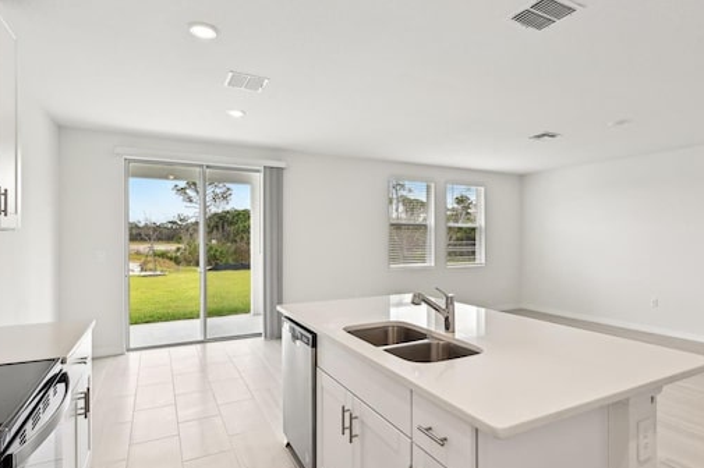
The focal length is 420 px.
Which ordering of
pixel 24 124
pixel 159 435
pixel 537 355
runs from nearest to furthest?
pixel 537 355 < pixel 159 435 < pixel 24 124

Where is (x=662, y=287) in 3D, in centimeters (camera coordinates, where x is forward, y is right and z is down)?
(548, 433, 75)

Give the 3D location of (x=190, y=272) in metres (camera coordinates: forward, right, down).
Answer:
(5.45, -2.03, 0.49)

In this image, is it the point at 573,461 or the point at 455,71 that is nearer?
the point at 573,461

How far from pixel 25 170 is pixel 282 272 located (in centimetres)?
291

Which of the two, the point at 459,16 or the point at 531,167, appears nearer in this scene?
the point at 459,16

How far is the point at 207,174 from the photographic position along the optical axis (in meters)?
5.48

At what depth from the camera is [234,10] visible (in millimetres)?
2316

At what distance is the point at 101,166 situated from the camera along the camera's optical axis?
4975mm

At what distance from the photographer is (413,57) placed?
9.29 feet

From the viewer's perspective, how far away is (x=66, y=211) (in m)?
4.84

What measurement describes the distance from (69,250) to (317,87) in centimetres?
346

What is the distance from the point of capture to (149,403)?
356 centimetres

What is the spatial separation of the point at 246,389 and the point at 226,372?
569 millimetres

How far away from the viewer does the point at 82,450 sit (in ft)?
7.04

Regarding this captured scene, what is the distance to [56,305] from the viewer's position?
4.67 metres

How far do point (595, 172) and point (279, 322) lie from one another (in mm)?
5401

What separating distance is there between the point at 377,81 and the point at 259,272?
3442 millimetres

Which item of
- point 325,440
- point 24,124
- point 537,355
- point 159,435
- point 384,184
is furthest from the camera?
point 384,184

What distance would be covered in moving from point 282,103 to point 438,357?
9.16 feet

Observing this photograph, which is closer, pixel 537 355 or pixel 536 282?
pixel 537 355

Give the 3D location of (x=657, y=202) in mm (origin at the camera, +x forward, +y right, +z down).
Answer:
(5551, 4297, -442)

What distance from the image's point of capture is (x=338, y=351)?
6.60ft
